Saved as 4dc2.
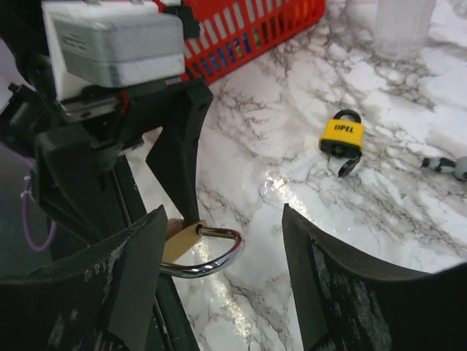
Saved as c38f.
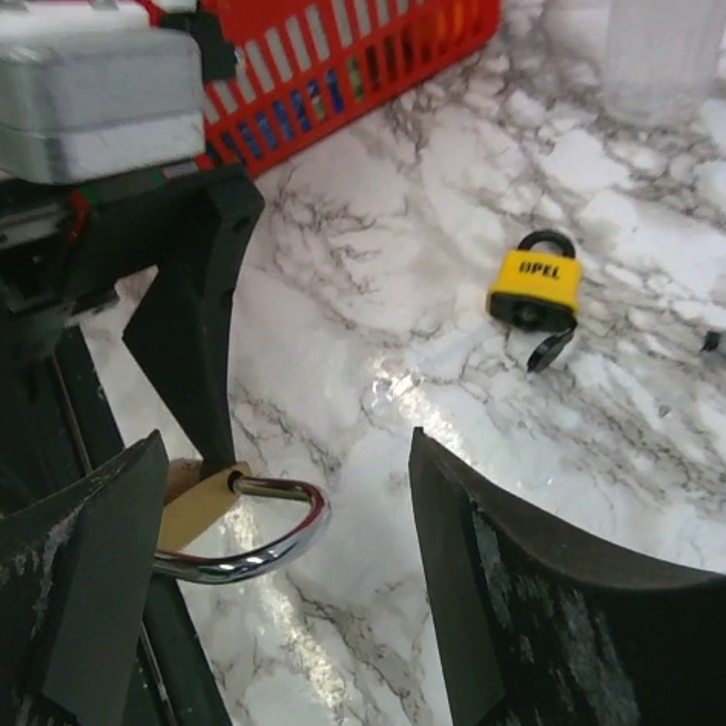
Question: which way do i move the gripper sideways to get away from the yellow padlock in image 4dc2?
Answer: Left

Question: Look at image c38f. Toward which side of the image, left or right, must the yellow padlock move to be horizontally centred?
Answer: Left

